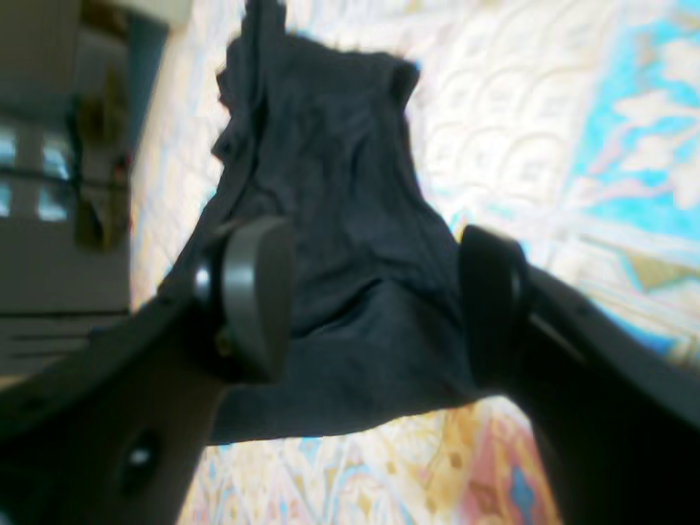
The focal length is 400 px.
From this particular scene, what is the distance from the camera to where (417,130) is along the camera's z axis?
23.7 centimetres

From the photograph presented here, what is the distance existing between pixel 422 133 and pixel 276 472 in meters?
0.312

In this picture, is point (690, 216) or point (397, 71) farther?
point (397, 71)

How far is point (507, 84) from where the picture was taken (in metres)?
0.189

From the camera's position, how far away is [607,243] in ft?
0.488

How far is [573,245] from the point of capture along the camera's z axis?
0.523 feet

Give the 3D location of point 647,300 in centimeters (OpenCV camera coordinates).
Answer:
(10.6, 1.3, 13.7)

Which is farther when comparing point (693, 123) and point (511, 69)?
point (511, 69)

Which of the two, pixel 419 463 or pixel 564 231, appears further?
pixel 419 463

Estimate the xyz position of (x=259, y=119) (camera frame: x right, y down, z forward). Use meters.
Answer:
(-0.092, -0.147, 0.416)

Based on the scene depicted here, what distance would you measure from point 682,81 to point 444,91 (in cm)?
11.3

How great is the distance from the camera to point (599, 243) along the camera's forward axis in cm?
15.2

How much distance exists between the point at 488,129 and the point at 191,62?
60.9 cm

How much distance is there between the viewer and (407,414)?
0.223 metres

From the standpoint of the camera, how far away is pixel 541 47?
0.176 m

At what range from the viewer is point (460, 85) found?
21.2cm

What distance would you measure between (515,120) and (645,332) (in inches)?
4.22

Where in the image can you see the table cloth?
(669,146)
